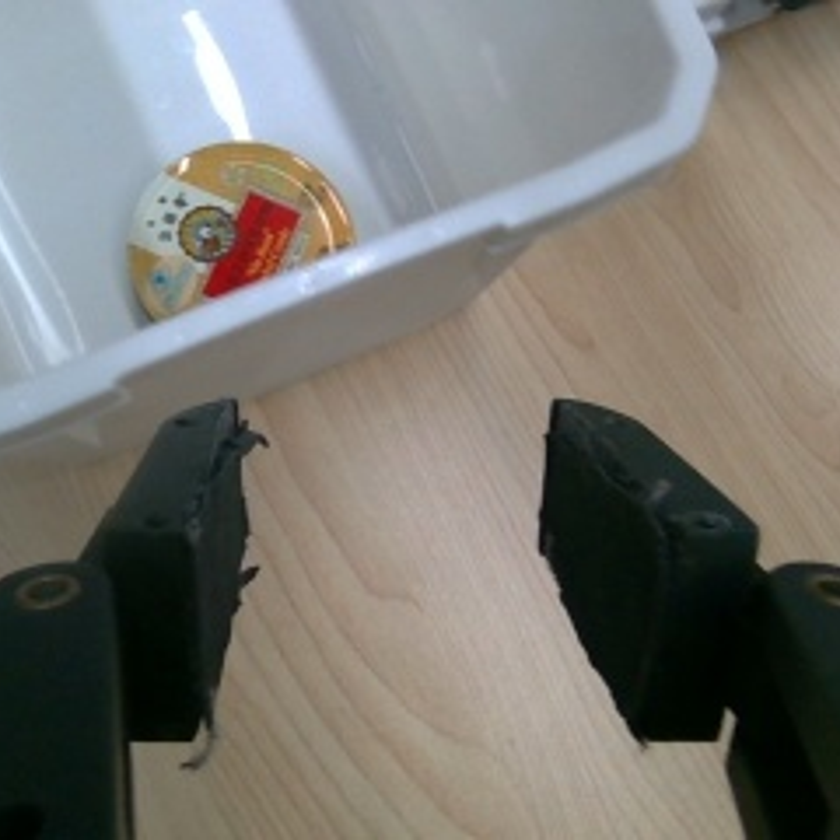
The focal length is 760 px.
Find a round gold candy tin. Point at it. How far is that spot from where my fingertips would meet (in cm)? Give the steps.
Where the fingertips would meet: at (394, 463), depth ~ 11.2 cm
Round gold candy tin: at (239, 215), depth ~ 23.0 cm
Ahead = object depth - fingertip depth = 23.0 - 11.2 = 11.8 cm
Right of the fingertips ~ -3.7 cm
Down from the fingertips ~ -6.8 cm
Straight-line distance = sqrt(ahead**2 + right**2 + down**2) = sqrt(11.8**2 + (-3.7)**2 + (-6.8)**2) = 14.1 cm
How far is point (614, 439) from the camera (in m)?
0.091
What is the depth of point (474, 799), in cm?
24.0
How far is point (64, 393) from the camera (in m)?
0.123
